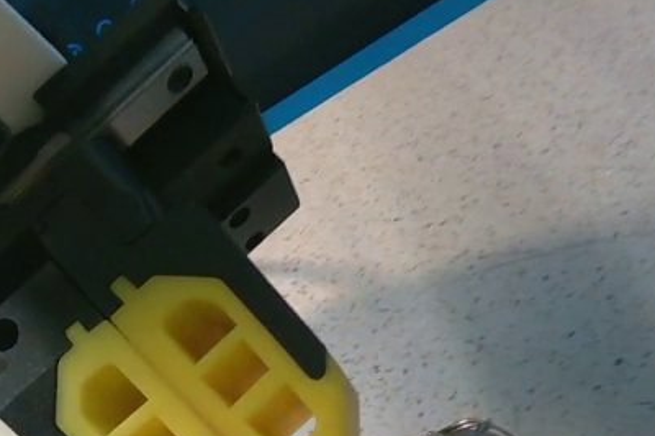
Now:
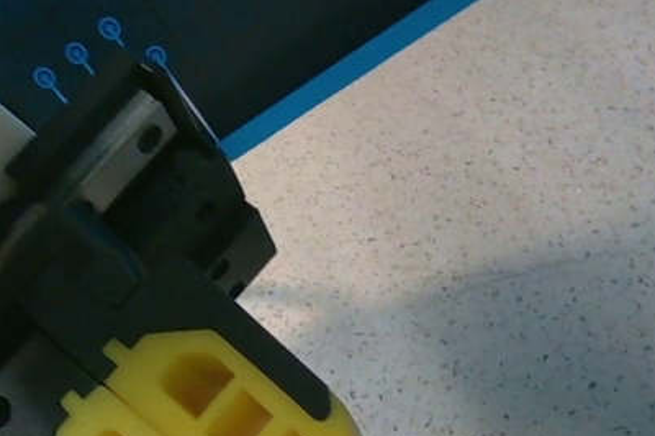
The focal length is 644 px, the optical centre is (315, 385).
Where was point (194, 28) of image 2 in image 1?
[224, 9]
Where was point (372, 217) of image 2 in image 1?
[399, 197]
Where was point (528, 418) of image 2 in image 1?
[553, 393]
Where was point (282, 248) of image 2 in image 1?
[306, 224]
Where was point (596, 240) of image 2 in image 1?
[625, 221]
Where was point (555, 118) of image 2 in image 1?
[586, 103]
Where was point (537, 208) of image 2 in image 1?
[566, 190]
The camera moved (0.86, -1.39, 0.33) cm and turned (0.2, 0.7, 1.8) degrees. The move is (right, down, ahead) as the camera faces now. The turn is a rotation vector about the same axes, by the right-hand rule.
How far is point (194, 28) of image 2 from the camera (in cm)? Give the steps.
Same point in image 1: (224, 9)
Lens distortion: small
With the camera's turn undone = (224, 9) rotated by (-0.2, -0.7, -1.8) degrees = (204, 14)
Disparity in y = 14 - 28 = -14 px
Pixels from centre = 14 - 385 = -371 px
Depth = (focal length * move down - pixels from centre * move ahead) / disparity = (644 * (-1.39) - (-371) * 0.33) / (-14) = (-895.16 - (-122.43)) / (-14) = -772.73 / (-14) = 55.2 cm
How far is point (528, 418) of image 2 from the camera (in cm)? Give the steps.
Same point in image 1: (553, 393)
Lens distortion: small
With the camera's turn undone = (553, 393) rotated by (-0.2, -0.7, -1.8) degrees = (544, 388)
Disparity in y = 388 - 418 = -30 px
Pixels from centre = 388 - 385 = 3 px
Depth = (focal length * move down - pixels from centre * move ahead) / disparity = (644 * (-1.39) - 3 * 0.33) / (-30) = (-895.16 - 0.99) / (-30) = -896.15 / (-30) = 29.9 cm
